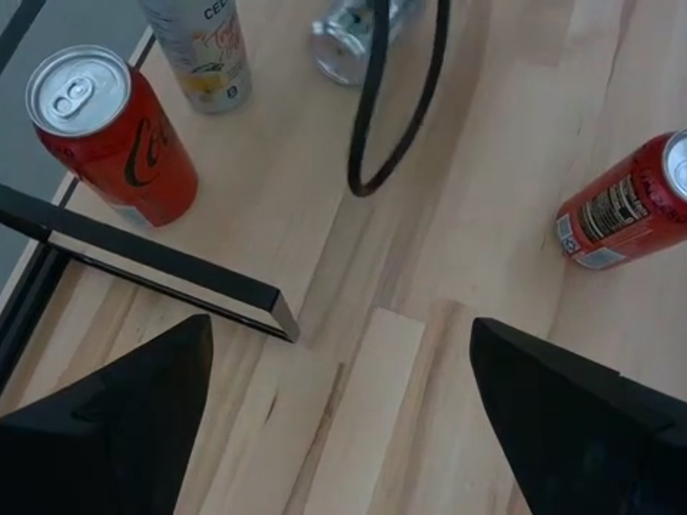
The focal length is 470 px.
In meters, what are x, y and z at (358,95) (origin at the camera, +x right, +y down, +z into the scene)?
(0.011, -0.129, 0.372)

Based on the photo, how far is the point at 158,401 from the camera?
0.230 feet

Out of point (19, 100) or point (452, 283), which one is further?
point (19, 100)

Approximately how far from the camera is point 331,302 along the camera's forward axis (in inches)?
14.61

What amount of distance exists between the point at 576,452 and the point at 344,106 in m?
0.33

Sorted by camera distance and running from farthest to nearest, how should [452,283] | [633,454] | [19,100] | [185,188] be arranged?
[19,100] > [452,283] > [185,188] > [633,454]

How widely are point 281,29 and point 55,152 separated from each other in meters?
0.23

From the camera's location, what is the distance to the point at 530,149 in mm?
415

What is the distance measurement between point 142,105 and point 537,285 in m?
0.32

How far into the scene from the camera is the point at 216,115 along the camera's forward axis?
362mm

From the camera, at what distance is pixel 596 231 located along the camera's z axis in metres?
0.34

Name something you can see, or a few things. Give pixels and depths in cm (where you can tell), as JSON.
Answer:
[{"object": "white can", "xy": [193, 50], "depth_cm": 29.2}, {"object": "black cable", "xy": [425, 102]}]

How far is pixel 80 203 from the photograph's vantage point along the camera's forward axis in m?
0.34

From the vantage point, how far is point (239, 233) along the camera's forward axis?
0.34 meters

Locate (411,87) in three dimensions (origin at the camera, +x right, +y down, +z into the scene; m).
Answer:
(0.061, -0.154, 0.427)

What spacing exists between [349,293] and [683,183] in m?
0.22

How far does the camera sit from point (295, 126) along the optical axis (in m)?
0.36

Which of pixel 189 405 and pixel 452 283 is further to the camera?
pixel 452 283
